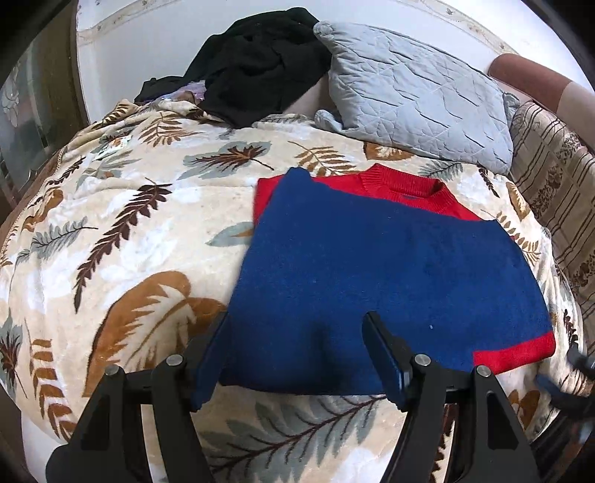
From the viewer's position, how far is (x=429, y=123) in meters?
0.364

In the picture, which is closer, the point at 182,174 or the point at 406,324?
the point at 406,324

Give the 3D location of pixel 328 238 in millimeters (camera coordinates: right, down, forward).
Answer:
(30, -15, 213)

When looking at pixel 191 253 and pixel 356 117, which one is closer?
pixel 191 253

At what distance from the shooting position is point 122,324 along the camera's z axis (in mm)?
152

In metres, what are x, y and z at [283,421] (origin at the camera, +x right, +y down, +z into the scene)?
(-0.009, 0.117, 0.129)

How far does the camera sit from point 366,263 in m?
0.200

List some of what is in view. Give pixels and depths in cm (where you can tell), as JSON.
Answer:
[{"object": "leaf-patterned blanket", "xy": [122, 237], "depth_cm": 21.5}, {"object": "striped cushion", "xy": [557, 208]}, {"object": "grey quilted pillow", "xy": [417, 93], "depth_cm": 35.2}]

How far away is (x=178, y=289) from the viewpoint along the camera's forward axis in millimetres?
184

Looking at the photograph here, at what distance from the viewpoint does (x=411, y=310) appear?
0.175 m

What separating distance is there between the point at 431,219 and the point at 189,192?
32.4cm

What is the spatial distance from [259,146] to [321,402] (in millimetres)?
381

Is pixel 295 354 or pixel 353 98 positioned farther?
pixel 353 98

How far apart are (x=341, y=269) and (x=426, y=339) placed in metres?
0.097

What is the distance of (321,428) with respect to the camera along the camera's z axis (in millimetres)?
128

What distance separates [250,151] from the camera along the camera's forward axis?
0.351 meters

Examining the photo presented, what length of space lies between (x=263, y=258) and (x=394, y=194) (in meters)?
0.225

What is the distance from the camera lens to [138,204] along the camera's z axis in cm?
24.9
